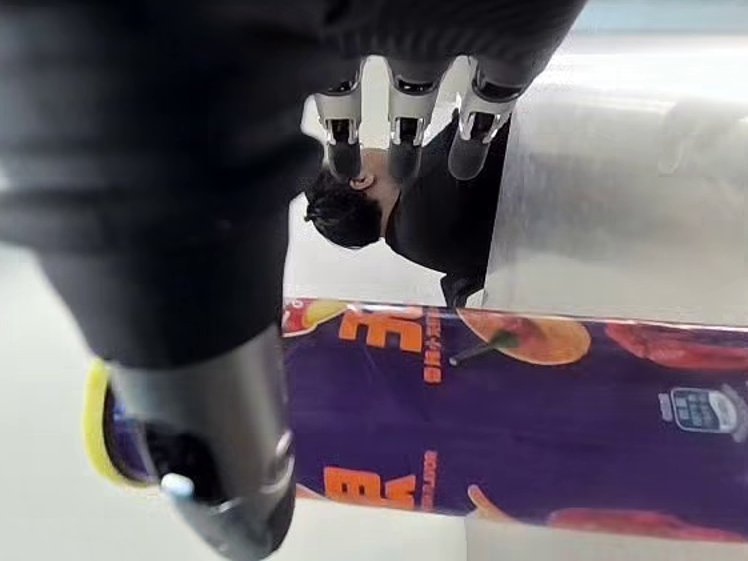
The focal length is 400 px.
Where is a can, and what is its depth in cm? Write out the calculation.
Location: (534, 416)
Edges: (529, 523), (543, 317)
Size in pixels = √((543 − 529)² + (523 − 317)²) = 206 px
Real size ≈ 4.9 cm
Distance from the camera = focal length × real size / size in pixels = 400 × 4.9 / 206 = 9.5 cm
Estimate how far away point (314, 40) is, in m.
0.06
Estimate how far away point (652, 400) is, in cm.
9.1
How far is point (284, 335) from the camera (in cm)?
10.5
